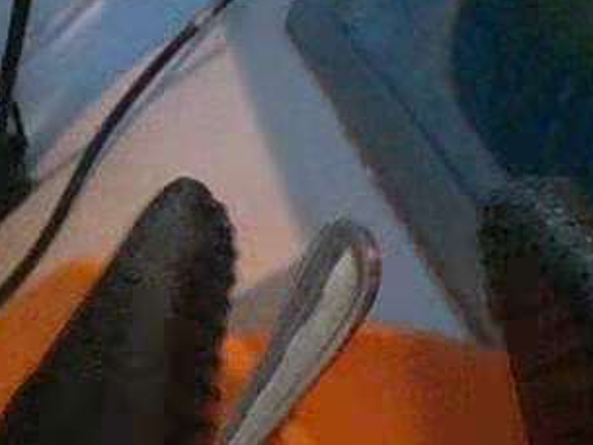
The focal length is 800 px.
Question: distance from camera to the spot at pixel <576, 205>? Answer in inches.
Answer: Approximately 3.5 in.

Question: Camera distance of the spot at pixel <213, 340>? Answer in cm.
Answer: Approximately 8.4 cm.

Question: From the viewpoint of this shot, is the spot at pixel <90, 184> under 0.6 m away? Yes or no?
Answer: Yes.

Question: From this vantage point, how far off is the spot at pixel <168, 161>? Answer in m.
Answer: Approximately 0.342 m.

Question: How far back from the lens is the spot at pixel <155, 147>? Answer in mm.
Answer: Approximately 354 mm.

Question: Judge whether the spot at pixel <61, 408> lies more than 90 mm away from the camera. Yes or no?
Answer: No.

